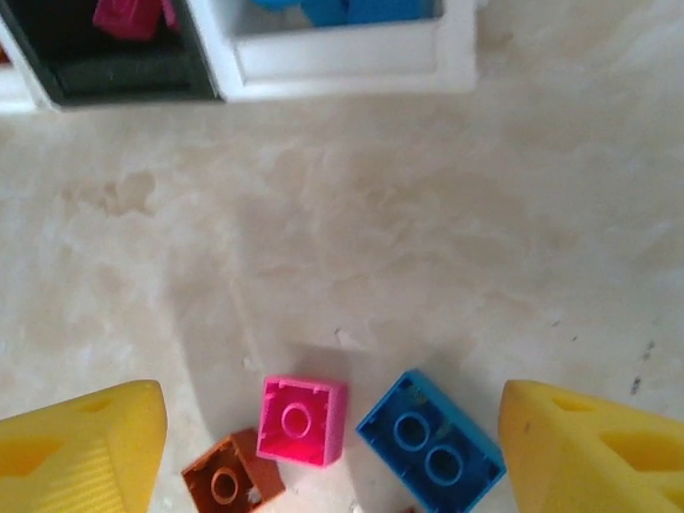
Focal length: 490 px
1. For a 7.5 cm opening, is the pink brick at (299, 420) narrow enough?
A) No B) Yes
B)
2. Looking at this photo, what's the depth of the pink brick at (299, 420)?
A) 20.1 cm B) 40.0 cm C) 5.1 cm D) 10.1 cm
A)
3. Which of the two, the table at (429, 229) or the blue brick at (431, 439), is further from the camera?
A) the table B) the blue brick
A)
